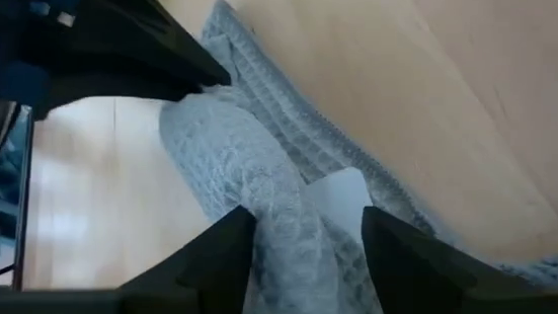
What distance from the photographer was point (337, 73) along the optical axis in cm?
14.8

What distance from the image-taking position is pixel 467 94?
0.362 feet

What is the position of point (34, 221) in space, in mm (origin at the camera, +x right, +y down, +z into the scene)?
(-315, 83, 422)

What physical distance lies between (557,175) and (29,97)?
19.5cm

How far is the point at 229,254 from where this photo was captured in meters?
0.073

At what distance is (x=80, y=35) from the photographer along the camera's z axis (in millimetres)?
137

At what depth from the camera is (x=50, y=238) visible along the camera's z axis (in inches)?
14.59

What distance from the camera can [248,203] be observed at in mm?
110

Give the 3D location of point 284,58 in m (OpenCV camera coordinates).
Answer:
(0.003, -0.051, 0.173)

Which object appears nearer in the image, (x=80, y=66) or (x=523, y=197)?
(x=523, y=197)

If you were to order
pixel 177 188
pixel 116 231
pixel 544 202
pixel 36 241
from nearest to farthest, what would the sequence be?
1. pixel 544 202
2. pixel 177 188
3. pixel 116 231
4. pixel 36 241

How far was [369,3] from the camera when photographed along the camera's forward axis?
145 mm

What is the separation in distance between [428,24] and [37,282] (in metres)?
0.454

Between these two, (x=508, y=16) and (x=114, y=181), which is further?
(x=114, y=181)

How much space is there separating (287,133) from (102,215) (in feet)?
0.703

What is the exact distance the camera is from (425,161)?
0.377 feet

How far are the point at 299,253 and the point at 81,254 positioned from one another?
11.25 inches
